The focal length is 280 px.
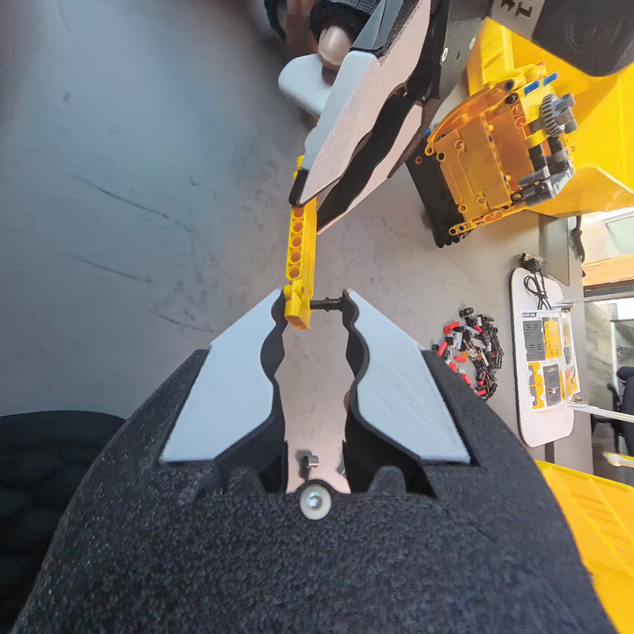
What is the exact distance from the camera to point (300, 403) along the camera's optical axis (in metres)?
0.189

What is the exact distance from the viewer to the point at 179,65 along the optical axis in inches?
6.63

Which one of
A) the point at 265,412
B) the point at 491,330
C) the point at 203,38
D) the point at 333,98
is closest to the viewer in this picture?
the point at 265,412

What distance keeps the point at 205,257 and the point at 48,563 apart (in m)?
0.143

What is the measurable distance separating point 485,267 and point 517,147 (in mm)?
146

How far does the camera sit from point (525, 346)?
357 millimetres

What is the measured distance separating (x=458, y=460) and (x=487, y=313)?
31.5cm

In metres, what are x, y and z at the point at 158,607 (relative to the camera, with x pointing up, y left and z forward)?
(-0.041, 0.022, 0.040)

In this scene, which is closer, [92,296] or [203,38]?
[92,296]

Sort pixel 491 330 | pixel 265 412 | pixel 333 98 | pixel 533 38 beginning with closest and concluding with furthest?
pixel 265 412, pixel 333 98, pixel 533 38, pixel 491 330

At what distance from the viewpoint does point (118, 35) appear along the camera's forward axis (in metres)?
0.153

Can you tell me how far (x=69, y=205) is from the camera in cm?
13.5

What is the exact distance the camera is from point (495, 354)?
321mm

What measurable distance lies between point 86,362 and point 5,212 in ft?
0.237

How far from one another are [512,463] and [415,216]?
254mm

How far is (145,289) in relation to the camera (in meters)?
0.148

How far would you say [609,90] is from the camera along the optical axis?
42.3 cm

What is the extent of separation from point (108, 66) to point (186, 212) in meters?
0.080

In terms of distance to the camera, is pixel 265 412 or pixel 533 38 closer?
pixel 265 412

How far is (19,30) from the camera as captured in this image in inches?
5.16

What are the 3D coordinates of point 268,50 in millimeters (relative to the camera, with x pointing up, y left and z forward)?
(190, 35, 202)

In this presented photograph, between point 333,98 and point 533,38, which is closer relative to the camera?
point 333,98

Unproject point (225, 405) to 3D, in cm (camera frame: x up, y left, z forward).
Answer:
(-2.3, 2.4, 7.4)
